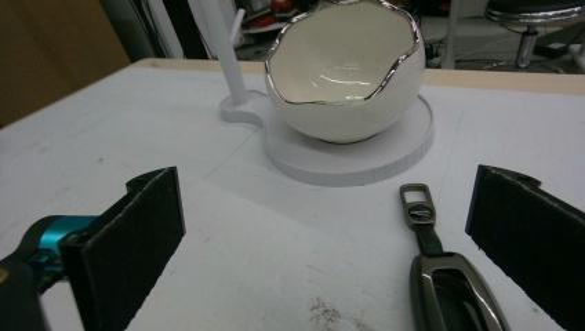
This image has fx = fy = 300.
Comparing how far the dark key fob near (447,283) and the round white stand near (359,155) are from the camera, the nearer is the dark key fob.
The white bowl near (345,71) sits 12.2 inches from the camera.
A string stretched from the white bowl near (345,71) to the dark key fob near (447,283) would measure 8.6 inches.
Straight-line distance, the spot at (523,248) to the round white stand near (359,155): 7.4 inches.
